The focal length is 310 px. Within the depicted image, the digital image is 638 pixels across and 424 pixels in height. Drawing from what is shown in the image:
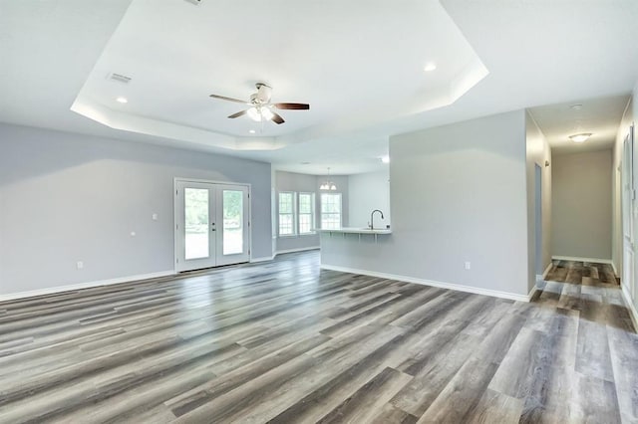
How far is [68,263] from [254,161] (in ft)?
14.7

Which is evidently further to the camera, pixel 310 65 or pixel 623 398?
pixel 310 65

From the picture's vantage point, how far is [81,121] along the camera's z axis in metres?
4.84

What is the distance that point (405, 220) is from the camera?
5715 millimetres

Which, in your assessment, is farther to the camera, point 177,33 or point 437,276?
point 437,276

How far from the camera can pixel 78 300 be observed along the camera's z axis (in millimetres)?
4746

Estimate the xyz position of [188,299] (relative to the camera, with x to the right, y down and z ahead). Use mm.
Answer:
(-1975, 1324, 4719)

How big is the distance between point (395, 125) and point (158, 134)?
4.33 meters

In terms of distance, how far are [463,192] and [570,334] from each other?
94.0 inches

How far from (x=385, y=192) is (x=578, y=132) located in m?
5.82

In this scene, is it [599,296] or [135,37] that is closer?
[135,37]

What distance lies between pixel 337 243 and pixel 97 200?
15.6 feet

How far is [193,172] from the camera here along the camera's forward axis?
23.2ft

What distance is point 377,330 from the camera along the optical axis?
3373mm

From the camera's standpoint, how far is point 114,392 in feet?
7.47

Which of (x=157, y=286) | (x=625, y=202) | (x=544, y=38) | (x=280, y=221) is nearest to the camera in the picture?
(x=544, y=38)

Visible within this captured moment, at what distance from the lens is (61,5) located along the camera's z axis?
7.06 feet

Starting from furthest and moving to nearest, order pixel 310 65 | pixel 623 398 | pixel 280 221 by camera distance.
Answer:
pixel 280 221 → pixel 310 65 → pixel 623 398

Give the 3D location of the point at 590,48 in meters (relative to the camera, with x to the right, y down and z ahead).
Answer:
(2.38, -1.44, 2.73)

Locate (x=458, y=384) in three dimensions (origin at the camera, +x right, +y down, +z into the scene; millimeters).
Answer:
(1045, 1300, 2336)

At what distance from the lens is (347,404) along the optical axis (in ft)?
6.91

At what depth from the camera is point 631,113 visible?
3967mm

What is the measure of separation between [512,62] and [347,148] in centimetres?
418
